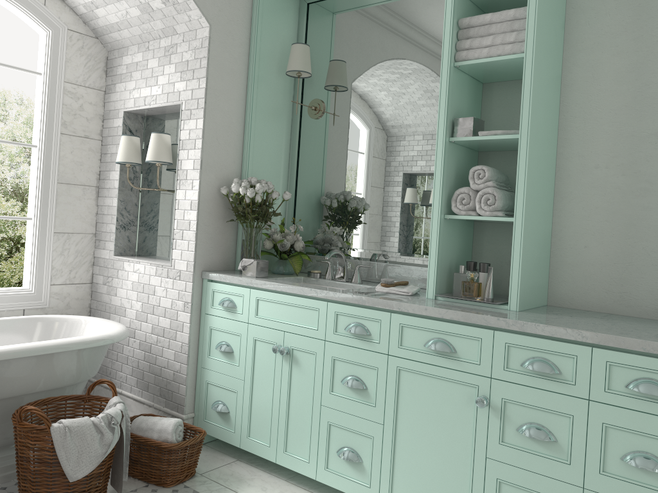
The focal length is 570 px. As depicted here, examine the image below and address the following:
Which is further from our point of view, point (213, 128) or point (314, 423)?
point (213, 128)

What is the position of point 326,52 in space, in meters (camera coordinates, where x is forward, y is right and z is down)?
(4.11, -0.02, -1.23)

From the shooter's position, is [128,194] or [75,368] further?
[128,194]

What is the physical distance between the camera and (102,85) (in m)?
4.42

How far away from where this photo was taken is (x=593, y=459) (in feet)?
7.37

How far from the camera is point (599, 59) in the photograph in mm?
2976

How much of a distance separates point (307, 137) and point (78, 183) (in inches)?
69.8

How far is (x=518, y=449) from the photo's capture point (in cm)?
243

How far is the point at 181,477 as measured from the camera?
3.18 m

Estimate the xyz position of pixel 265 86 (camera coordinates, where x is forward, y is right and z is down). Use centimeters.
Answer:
(404, -45, -96)

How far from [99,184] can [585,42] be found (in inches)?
138

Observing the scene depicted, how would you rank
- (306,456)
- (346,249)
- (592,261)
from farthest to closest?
(346,249) → (306,456) → (592,261)

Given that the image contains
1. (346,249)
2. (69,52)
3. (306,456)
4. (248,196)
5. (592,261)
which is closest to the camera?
(592,261)

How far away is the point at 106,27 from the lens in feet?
13.8

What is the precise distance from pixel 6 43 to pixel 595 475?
945 centimetres

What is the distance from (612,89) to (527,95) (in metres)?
0.53

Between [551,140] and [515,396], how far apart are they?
4.47 ft

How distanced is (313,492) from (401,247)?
1.53m

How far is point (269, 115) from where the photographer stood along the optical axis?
4.09 metres

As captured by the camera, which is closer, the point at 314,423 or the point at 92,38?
the point at 314,423

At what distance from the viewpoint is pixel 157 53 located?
13.3 feet

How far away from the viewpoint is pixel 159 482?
313 centimetres

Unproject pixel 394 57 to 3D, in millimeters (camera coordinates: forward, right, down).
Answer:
(3755, 430, -1090)
